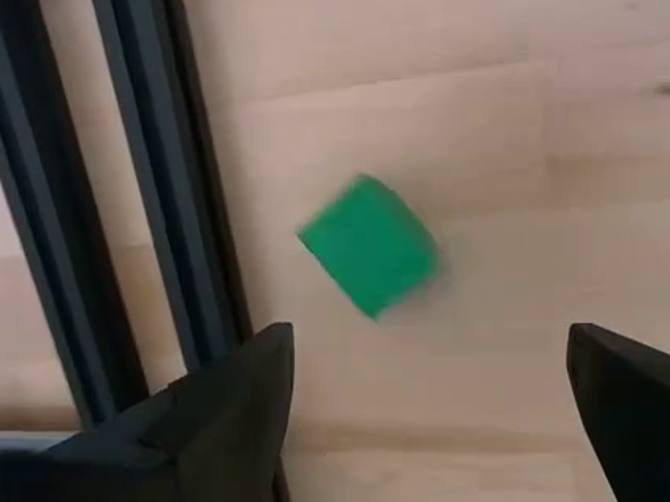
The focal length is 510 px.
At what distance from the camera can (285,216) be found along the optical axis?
190mm

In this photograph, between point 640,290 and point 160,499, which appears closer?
point 160,499

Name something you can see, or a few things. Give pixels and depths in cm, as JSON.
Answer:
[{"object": "green block", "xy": [369, 244], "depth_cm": 16.5}]

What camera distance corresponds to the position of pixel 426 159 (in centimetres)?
17.1

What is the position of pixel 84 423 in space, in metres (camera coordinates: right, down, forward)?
(-0.103, 0.072, 0.219)

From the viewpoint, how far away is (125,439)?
0.205 feet

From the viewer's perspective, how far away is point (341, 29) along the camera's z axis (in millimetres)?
168

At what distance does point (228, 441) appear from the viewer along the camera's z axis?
0.248ft

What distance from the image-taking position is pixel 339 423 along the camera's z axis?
206 millimetres

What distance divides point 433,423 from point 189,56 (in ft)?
0.525

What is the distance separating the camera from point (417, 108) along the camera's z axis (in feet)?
0.550

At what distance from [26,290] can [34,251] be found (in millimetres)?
36

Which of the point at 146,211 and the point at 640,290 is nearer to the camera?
the point at 640,290

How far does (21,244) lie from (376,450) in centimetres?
15.9

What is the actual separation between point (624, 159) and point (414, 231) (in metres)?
0.070

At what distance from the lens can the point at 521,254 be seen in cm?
17.0

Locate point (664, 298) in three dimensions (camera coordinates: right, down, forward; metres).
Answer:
(0.110, 0.016, 0.160)

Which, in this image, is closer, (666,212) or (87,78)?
(666,212)
